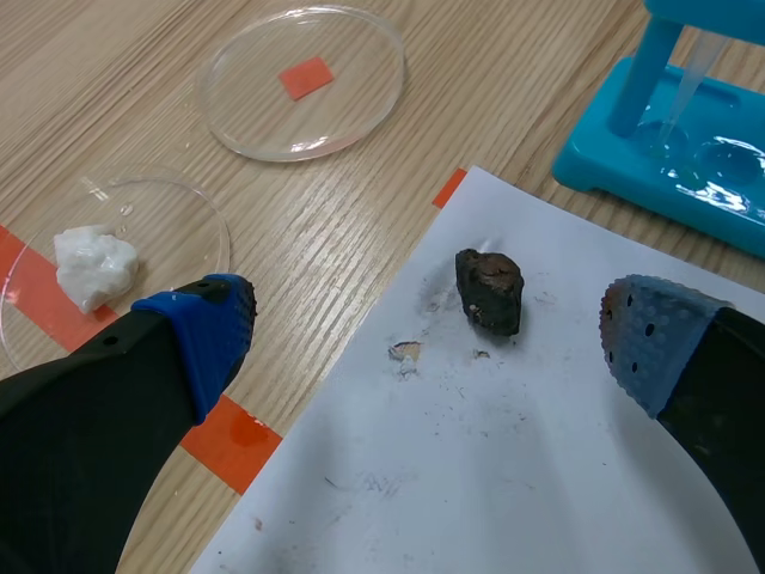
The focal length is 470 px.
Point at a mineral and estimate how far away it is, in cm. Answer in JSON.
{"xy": [490, 289], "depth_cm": 13.3}
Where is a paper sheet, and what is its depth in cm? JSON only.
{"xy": [514, 478], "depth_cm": 13.0}
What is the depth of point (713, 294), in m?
0.144
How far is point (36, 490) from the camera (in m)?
0.060
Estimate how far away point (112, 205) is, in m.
0.192
